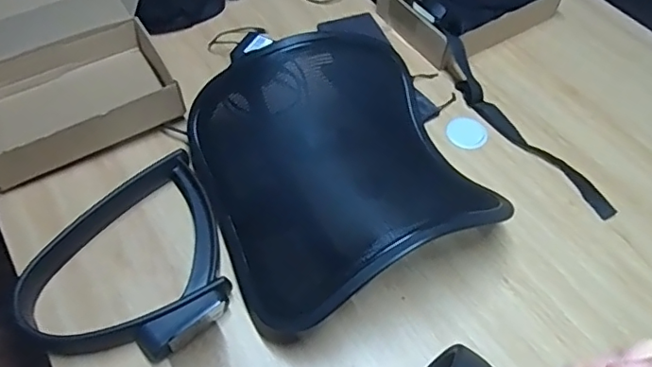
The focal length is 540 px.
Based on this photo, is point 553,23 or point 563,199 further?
point 553,23

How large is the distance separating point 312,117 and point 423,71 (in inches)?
9.61

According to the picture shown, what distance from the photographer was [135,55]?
39.96 inches

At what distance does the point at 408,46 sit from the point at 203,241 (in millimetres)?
558

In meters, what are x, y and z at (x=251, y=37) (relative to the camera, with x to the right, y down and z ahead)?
(-0.136, -0.268, 0.983)

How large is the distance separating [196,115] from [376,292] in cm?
39.9

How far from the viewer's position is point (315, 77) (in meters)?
0.92

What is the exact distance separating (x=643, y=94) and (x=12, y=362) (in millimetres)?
1618

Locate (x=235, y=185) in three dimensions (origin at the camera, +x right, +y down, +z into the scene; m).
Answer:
(-0.137, 0.004, 0.812)

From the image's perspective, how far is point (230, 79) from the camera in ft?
2.82

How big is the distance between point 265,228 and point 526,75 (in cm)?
60.2

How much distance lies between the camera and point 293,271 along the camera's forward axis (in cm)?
74.7

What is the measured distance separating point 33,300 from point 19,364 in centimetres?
85.6

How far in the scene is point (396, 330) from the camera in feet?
2.33

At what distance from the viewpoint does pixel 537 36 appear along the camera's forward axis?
1094 millimetres

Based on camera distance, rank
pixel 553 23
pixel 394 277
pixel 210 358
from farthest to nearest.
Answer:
pixel 553 23, pixel 394 277, pixel 210 358

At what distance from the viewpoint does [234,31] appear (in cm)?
106.2

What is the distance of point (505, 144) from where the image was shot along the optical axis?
911mm

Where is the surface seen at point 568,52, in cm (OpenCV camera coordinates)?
(49.2, -26.6, 108.6)

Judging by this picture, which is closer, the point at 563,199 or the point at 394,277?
the point at 394,277

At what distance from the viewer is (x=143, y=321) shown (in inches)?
26.48

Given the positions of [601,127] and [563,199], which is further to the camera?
[601,127]

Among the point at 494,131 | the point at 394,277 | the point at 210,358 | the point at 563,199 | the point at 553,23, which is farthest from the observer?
the point at 553,23
